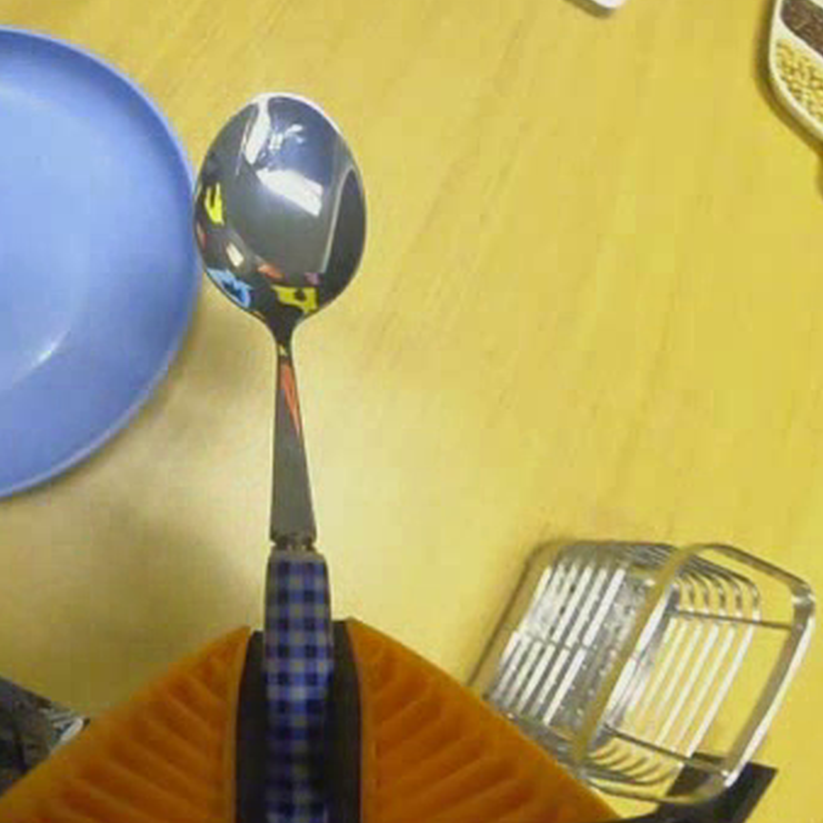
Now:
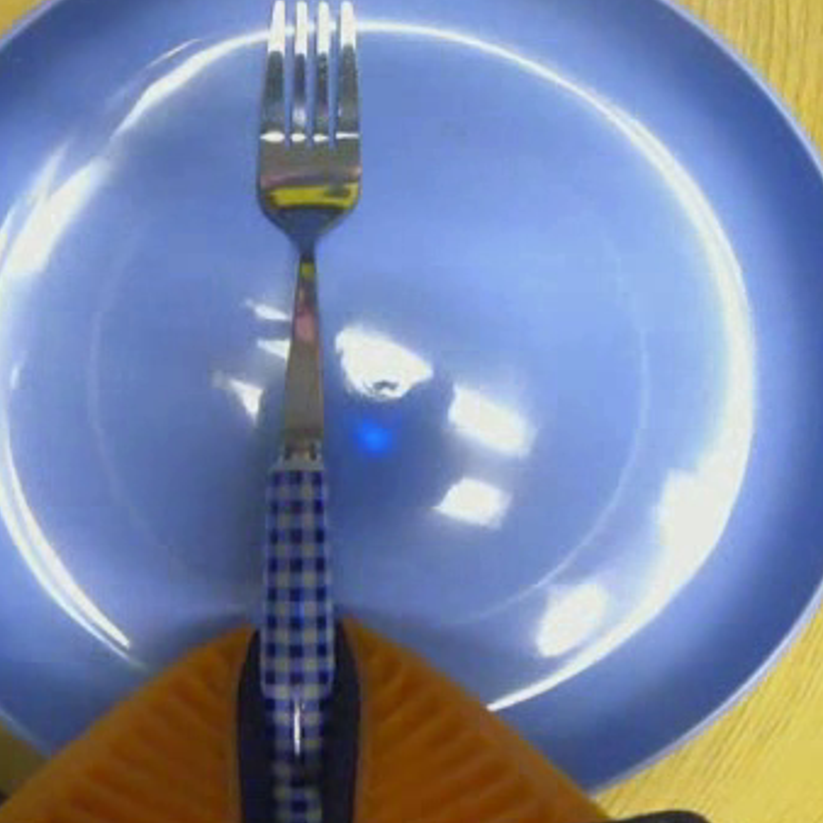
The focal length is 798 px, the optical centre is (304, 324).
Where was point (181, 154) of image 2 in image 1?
out of view
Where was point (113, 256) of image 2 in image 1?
out of view
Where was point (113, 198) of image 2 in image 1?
out of view
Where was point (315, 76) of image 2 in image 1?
out of view
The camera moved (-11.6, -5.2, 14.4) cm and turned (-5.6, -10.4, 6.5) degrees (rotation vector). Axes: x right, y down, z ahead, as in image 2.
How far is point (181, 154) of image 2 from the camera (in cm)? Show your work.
Same point in image 1: out of view, so can't triangulate
Depth ≈ 16.0 cm
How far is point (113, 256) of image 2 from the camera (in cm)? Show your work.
Same point in image 1: out of view, so can't triangulate
Depth ≈ 15.8 cm
